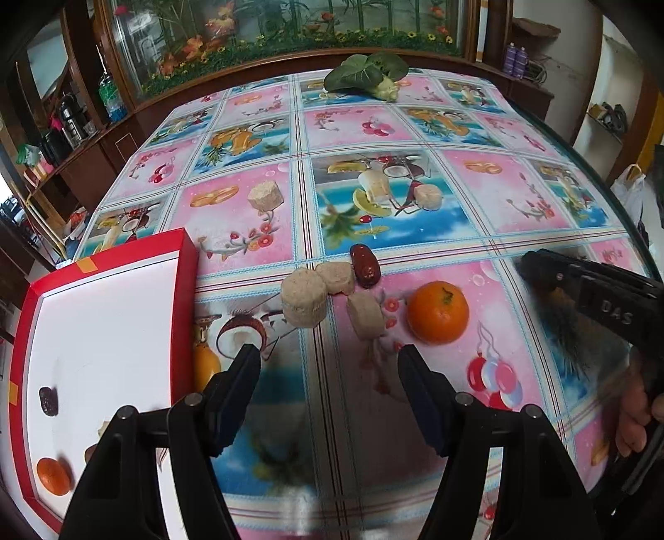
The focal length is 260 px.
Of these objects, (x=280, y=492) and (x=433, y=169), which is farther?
(x=433, y=169)

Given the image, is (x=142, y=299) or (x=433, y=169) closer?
(x=142, y=299)

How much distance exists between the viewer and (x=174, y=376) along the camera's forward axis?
11.1 cm

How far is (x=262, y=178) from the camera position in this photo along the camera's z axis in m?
0.230

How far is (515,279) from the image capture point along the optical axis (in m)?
0.155

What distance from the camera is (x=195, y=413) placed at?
0.065 meters

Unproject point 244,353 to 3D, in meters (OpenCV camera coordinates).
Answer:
(-0.037, 0.031, 0.104)

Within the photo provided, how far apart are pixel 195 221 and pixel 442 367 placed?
0.229 metres

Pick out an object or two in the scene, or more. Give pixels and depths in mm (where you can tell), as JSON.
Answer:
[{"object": "leafy green vegetable", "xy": [365, 74], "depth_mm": 305}, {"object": "date", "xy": [48, 401]}, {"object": "orange", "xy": [437, 312], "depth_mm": 119}, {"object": "red-rimmed white tray", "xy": [186, 266], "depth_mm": 158}]

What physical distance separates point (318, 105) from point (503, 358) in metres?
0.401

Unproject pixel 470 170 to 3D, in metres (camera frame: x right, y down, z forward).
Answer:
(0.150, -0.117, 0.224)

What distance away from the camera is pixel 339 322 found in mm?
150

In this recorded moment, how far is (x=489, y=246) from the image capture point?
0.172 metres

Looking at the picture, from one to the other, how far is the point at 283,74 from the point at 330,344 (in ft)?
4.084

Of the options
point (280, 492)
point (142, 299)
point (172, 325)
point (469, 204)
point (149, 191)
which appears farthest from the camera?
point (149, 191)

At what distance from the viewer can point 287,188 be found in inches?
8.62

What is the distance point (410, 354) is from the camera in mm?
101

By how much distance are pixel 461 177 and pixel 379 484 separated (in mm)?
260
